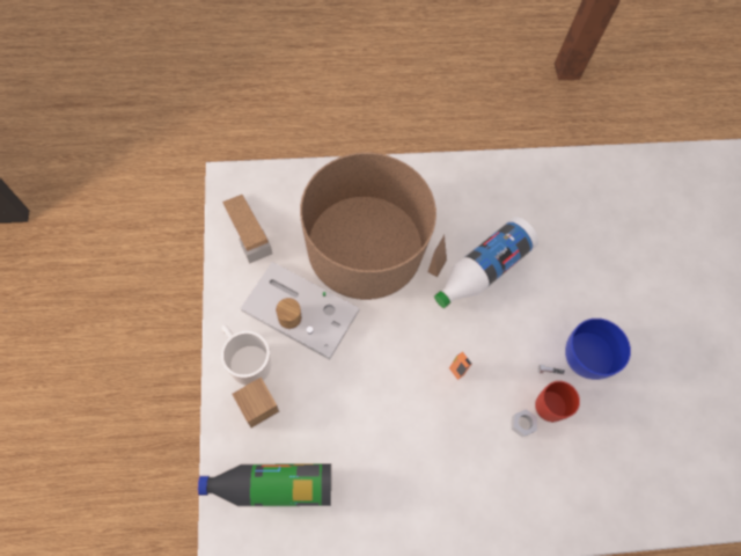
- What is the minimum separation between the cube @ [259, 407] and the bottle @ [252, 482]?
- about 61 millimeters
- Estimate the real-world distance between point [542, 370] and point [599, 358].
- about 110 millimeters
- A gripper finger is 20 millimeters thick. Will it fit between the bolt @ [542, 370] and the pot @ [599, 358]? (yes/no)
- no
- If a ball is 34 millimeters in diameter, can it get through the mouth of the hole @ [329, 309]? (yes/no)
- no
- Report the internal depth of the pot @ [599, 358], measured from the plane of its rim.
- about 54 millimeters
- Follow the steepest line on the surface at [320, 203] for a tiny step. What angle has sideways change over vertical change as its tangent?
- about 3°
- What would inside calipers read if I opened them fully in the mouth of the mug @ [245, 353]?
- about 71 millimeters
